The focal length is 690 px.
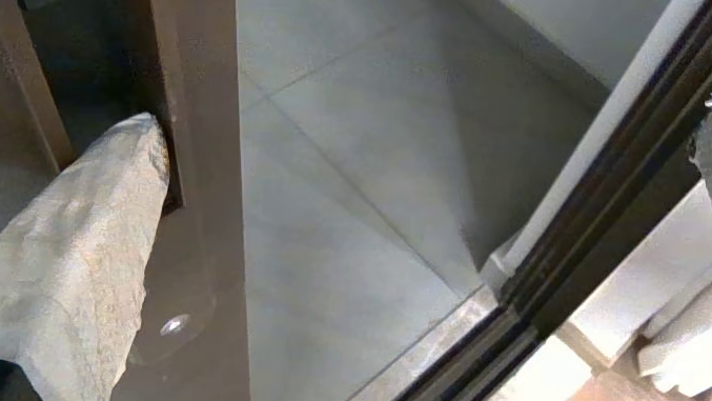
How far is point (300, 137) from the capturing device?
1.386 metres

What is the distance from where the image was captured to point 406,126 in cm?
142.5

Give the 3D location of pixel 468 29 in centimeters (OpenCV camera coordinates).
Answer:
(26.3, -39.9, 157.8)

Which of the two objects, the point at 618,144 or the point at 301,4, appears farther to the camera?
the point at 301,4

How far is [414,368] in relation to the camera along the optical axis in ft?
3.835

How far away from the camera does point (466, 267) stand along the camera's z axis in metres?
1.281

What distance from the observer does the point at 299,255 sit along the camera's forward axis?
1.261 metres

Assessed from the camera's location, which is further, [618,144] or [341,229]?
[341,229]

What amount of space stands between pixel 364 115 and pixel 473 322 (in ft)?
1.602

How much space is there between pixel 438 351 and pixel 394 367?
0.263ft

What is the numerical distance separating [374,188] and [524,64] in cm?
49.3

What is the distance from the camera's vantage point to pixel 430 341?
3.916ft

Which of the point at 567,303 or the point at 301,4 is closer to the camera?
the point at 567,303

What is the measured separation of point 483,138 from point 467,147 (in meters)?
0.043

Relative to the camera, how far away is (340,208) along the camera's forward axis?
1.315 metres

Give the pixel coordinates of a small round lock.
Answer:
(174, 326)

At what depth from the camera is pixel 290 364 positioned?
3.823 ft

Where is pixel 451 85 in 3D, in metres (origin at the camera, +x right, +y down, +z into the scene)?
(0.210, -0.253, 1.491)
